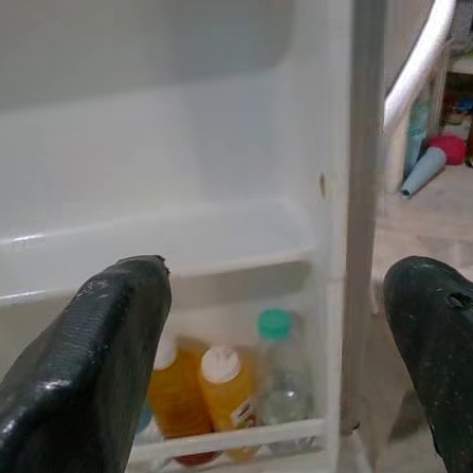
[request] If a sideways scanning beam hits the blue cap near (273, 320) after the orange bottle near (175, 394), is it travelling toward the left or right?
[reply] right
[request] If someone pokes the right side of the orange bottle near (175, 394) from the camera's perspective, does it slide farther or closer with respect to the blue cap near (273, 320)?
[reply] farther
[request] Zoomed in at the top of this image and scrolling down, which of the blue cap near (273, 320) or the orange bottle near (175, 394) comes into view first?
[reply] the blue cap
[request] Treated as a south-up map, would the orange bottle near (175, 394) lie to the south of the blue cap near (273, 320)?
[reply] no
